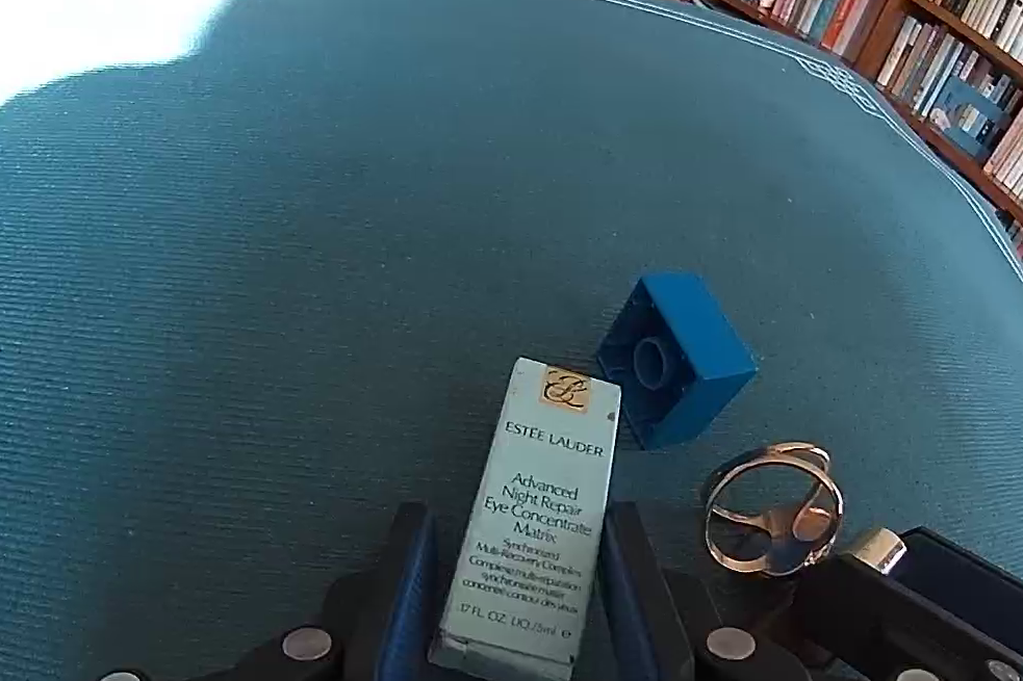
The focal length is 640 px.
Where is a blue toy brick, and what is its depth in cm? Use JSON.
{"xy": [675, 359], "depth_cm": 14.2}
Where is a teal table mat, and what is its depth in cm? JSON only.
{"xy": [106, 289], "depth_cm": 14.3}
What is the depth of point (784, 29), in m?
1.31
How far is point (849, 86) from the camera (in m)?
0.45
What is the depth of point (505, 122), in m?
0.24
